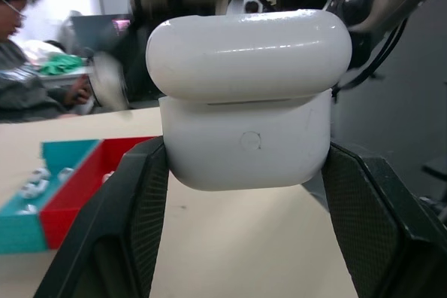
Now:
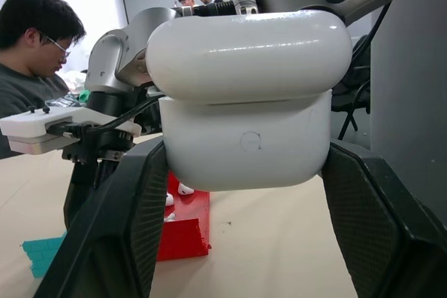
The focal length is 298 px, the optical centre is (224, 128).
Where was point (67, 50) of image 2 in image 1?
[22, 13]
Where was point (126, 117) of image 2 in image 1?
moved
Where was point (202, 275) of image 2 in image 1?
hidden
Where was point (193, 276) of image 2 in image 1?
hidden
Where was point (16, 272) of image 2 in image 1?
out of view
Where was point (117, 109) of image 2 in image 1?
moved
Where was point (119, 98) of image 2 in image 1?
moved
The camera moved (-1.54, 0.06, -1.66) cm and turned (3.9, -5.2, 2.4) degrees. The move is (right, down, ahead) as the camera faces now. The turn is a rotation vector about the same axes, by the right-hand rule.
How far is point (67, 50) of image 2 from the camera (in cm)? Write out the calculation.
Same point in image 1: (22, 13)
Lens distortion: small
With the camera's turn undone = (22, 13) rotated by (-3.9, 5.2, -2.4) degrees = (59, 49)
Parallax in x = 59 − 67 = -8 px, too small to triangulate
Estimated depth ≈ 95.6 cm
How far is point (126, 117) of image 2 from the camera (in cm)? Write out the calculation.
Same point in image 1: it moved, so can't triangulate
Estimated depth ≈ 25.1 cm
